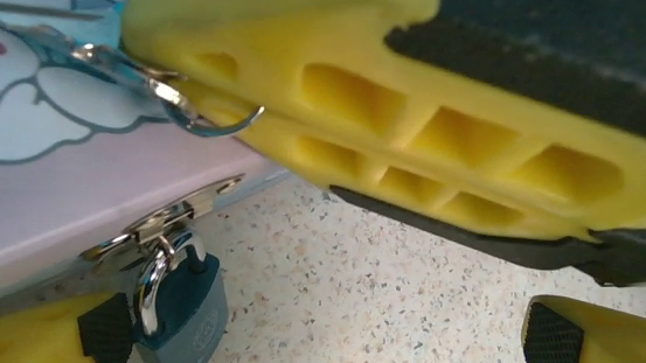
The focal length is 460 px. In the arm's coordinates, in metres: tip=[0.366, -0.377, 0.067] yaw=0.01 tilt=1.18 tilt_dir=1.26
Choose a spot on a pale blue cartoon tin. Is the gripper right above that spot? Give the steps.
Pale blue cartoon tin: at (14, 118)
Where the gripper would land: (323, 318)
Gap right in the image ≈ -0.063 m
Gap up in the image ≈ 0.009 m
Image right, in the arm's axes = (cos(yaw), sin(yaw)) = (cos(0.01), sin(0.01)) = (1.000, 0.010)
Image up, in the arm's axes = (-sin(yaw), cos(yaw)) = (-0.010, 1.000)
Move = gap right × image right + gap up × image up = -0.063 × (1.000, 0.010) + 0.009 × (-0.010, 1.000) = (-0.063, 0.008) m
New position = tip + move = (0.366, -0.377) + (-0.063, 0.008) = (0.303, -0.369) m
Distance to move = √((-0.063)² + 0.008²) = 0.064 m
Lined up (within 0.02 m)? 0.064 ≥ 0.02, so no
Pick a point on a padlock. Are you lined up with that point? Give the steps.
Padlock: at (183, 314)
Where the gripper would land: (323, 318)
Gap right in the image ≈ -0.022 m
Gap up in the image ≈ 0.001 m
Image right, in the arm's axes = (cos(yaw), sin(yaw)) = (cos(0.01), sin(0.01)) = (1.000, 0.010)
Image up, in the arm's axes = (-sin(yaw), cos(yaw)) = (-0.010, 1.000)
Move = gap right × image right + gap up × image up = -0.022 × (1.000, 0.010) + 0.001 × (-0.010, 1.000) = (-0.022, 0.001) m
New position = tip + move = (0.366, -0.377) + (-0.022, 0.001) = (0.344, -0.376) m
Distance to move = √((-0.022)² + 0.001²) = 0.022 m
Lined up (within 0.02 m)? 0.022 ≥ 0.02, so no
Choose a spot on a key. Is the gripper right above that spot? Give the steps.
Key: at (166, 91)
Where the gripper would land: (323, 318)
Gap right in the image ≈ -0.049 m
Gap up in the image ≈ 0.012 m
Image right, in the arm's axes = (cos(yaw), sin(yaw)) = (cos(0.01), sin(0.01)) = (1.000, 0.010)
Image up, in the arm's axes = (-sin(yaw), cos(yaw)) = (-0.010, 1.000)
Move = gap right × image right + gap up × image up = -0.049 × (1.000, 0.010) + 0.012 × (-0.010, 1.000) = (-0.049, 0.012) m
New position = tip + move = (0.366, -0.377) + (-0.049, 0.012) = (0.317, -0.365) m
Distance to move = √((-0.049)² + 0.012²) = 0.050 m
Lined up (within 0.02 m)? 0.050 ≥ 0.02, so no
